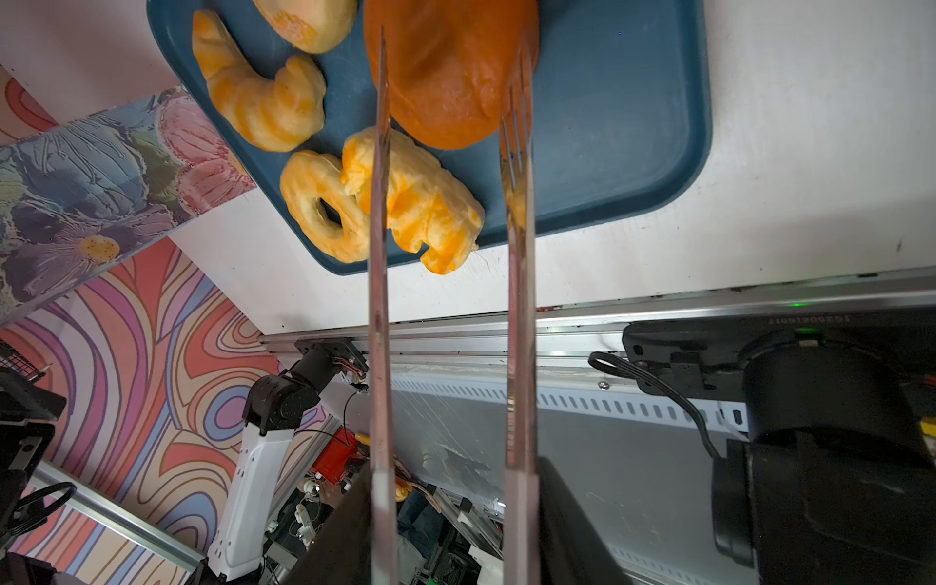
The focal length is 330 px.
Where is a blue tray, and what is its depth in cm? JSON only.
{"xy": [622, 126], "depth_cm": 17.8}
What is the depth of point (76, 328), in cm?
59.5
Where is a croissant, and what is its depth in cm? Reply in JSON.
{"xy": [274, 112], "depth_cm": 24.3}
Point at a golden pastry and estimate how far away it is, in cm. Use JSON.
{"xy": [310, 179], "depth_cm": 28.2}
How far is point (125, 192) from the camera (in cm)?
31.9
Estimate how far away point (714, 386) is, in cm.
16.0
